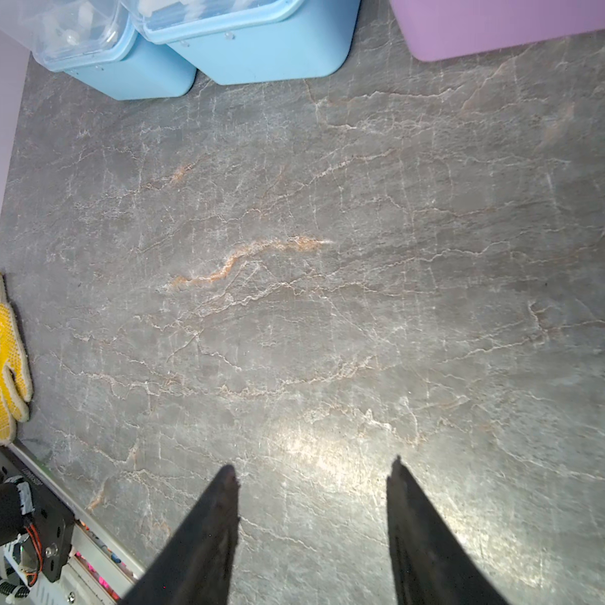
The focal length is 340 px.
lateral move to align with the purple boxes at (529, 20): Right by 11 cm.
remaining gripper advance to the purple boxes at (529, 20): 16 cm.
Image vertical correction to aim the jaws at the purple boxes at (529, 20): Up.
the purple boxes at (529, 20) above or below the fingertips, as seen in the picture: Above.
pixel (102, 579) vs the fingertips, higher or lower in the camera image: Lower.
